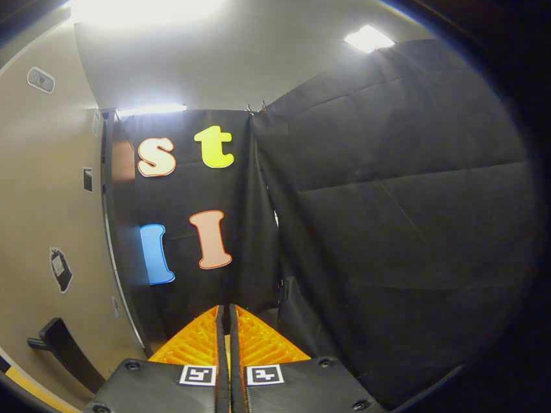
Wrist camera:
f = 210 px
**Question:** Need the closer of the spot at pixel (51, 279) and the spot at pixel (335, 299) to the camera.
**Answer:** The spot at pixel (51, 279)

**Question:** Need the closer of the spot at pixel (141, 189) and the spot at pixel (140, 285) to the camera.
**Answer:** The spot at pixel (140, 285)

**Question:** Need the closer of the spot at pixel (147, 225) and the spot at pixel (48, 198) to the camera.
**Answer:** The spot at pixel (48, 198)

**Question:** What is the true 3D distance from the spot at pixel (51, 279) to the spot at pixel (147, 225), in inches?
**Answer:** Approx. 29.6 inches

**Question:** Can you tell if the spot at pixel (252, 279) is more than 90 inches away from the camera? (Y/N)
**Answer:** N

**Question:** Judging from the image, how far is the spot at pixel (252, 279) from the spot at pixel (335, 299), in inches?
**Answer:** Approx. 17.5 inches

**Question:** how far away is the spot at pixel (48, 198) from the spot at pixel (140, 285)
Measure in inches.
**Answer:** Approx. 15.7 inches

